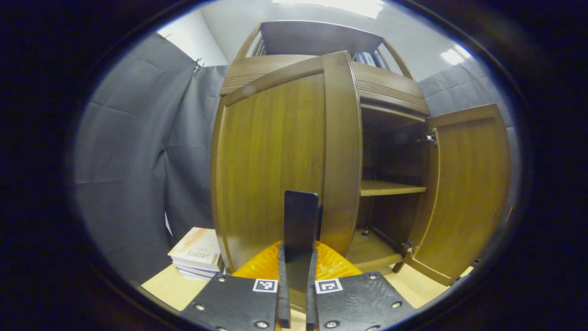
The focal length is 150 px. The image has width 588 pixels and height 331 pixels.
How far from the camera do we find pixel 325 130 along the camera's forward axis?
0.16 metres

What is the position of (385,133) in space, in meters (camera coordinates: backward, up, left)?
(-0.587, 0.169, -0.420)

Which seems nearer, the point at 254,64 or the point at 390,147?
the point at 254,64

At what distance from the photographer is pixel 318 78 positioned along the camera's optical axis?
0.16 metres

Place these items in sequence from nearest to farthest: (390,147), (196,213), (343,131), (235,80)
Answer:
(343,131) < (235,80) < (390,147) < (196,213)

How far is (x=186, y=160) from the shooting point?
0.81m

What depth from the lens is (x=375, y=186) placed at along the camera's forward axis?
0.38m

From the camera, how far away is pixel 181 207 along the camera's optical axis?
2.487 feet

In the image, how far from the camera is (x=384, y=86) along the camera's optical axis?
320 millimetres

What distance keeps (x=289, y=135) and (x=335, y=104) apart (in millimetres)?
71

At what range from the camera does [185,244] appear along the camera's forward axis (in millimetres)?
381

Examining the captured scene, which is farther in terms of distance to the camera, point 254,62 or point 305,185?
point 254,62

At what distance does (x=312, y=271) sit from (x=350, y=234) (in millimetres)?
70

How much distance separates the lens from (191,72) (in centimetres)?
84.9

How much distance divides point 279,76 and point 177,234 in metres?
1.18

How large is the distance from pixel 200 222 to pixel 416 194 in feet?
3.90

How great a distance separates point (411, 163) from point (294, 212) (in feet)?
1.68

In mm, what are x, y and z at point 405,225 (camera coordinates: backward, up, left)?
(-395, -245, -410)

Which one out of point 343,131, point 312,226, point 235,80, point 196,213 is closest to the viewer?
point 312,226

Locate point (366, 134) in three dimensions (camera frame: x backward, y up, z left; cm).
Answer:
(-67.5, 18.0, -36.5)

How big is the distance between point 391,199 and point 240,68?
2.504ft

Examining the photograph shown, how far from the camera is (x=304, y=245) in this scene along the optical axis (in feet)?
0.37

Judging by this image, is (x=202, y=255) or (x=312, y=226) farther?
(x=202, y=255)
